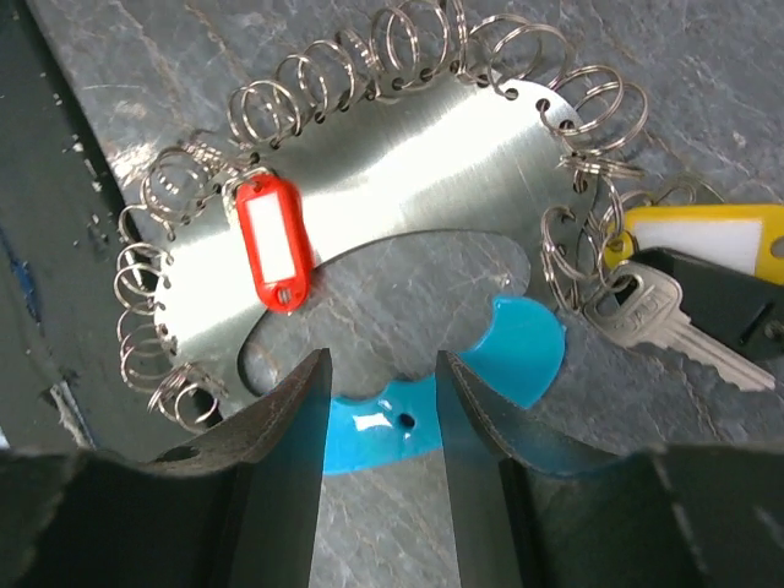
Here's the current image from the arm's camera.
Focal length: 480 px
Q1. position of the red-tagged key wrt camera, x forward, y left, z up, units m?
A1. 0.167, 0.043, 0.033

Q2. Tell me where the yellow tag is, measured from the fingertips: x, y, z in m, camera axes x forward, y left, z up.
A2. -0.022, -0.096, 0.036

